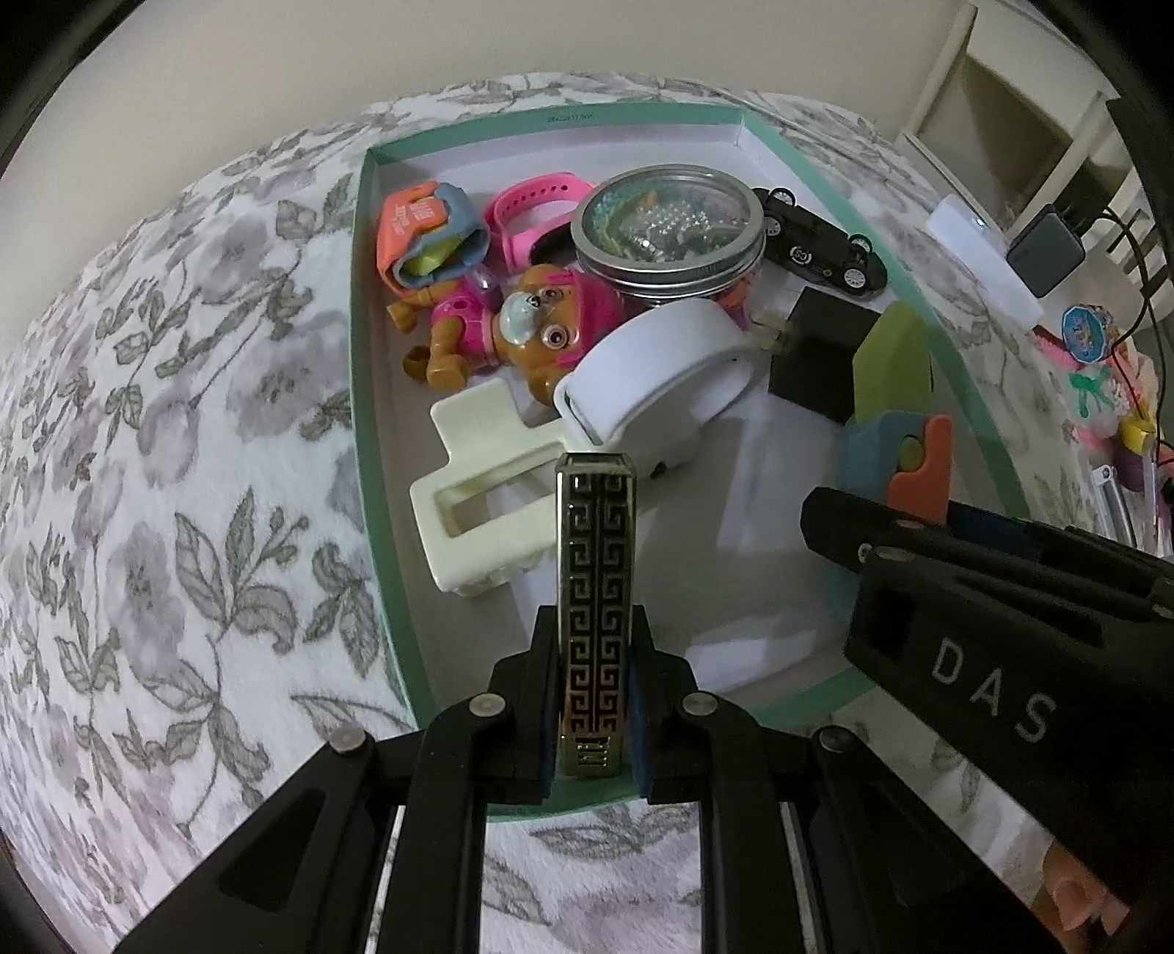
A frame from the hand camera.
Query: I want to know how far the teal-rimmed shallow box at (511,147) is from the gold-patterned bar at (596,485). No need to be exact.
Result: 23 centimetres
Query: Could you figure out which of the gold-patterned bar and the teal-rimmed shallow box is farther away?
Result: the teal-rimmed shallow box
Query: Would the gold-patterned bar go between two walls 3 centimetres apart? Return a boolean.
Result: true
